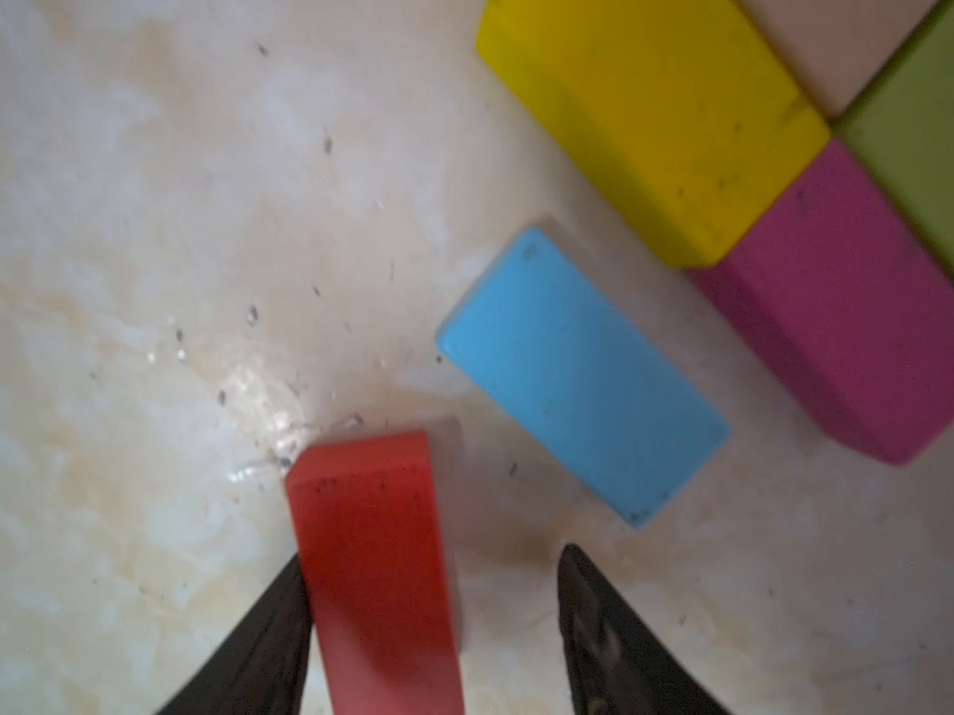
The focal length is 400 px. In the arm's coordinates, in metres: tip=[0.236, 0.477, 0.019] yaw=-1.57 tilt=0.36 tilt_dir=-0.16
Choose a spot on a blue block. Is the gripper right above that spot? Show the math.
Blue block: pixel (584, 377)
Spot straight below the gripper: (429, 581)
Gap right in the image ≈ 0.028 m
Gap up in the image ≈ 0.048 m
Image right, in the arm's axes = (cos(yaw), sin(yaw)) = (cos(-1.57), sin(-1.57)) = (0.001, -1.000)
Image up, in the arm's axes = (-sin(yaw), cos(yaw)) = (1.000, 0.001)
Move = gap right × image right + gap up × image up = 0.028 × (0.001, -1.000) + 0.048 × (1.000, 0.001) = (0.048, -0.028) m
Target = tip + move = (0.236, 0.477) + (0.048, -0.028) = (0.284, 0.449) m
Distance to move = √(0.048² + (-0.028)²) = 0.056 m
Lined up (within 0.02 m)? 0.056 ≥ 0.02, so no
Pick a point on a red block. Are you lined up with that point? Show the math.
Red block: pixel (376, 557)
Spot straight below the gripper: (429, 581)
Gap right in the image ≈ -0.012 m
Gap up in the image ≈ 0.013 m
Image right, in the arm's axes = (cos(yaw), sin(yaw)) = (cos(-1.57), sin(-1.57)) = (0.001, -1.000)
Image up, in the arm's axes = (-sin(yaw), cos(yaw)) = (1.000, 0.001)
Move = gap right × image right + gap up × image up = -0.012 × (0.001, -1.000) + 0.013 × (1.000, 0.001) = (0.013, 0.012) m
Target = tip + move = (0.236, 0.477) + (0.013, 0.012) = (0.249, 0.489) m
Distance to move = √(0.013² + 0.012²) = 0.018 m
Lined up (within 0.02 m)? 0.018 < 0.02, so yes
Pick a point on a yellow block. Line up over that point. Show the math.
Yellow block: pixel (651, 118)
Spot straight below the gripper: (429, 581)
Gap right in the image ≈ 0.037 m
Gap up in the image ≈ 0.092 m
Image right, in the arm's axes = (cos(yaw), sin(yaw)) = (cos(-1.57), sin(-1.57)) = (0.001, -1.000)
Image up, in the arm's axes = (-sin(yaw), cos(yaw)) = (1.000, 0.001)
Move = gap right × image right + gap up × image up = 0.037 × (0.001, -1.000) + 0.092 × (1.000, 0.001) = (0.092, -0.037) m
Target = tip + move = (0.236, 0.477) + (0.092, -0.037) = (0.328, 0.440) m
Distance to move = √(0.092² + (-0.037)²) = 0.099 m
Lined up to begin with (within 0.02 m)? 0.099 ≥ 0.02, so no
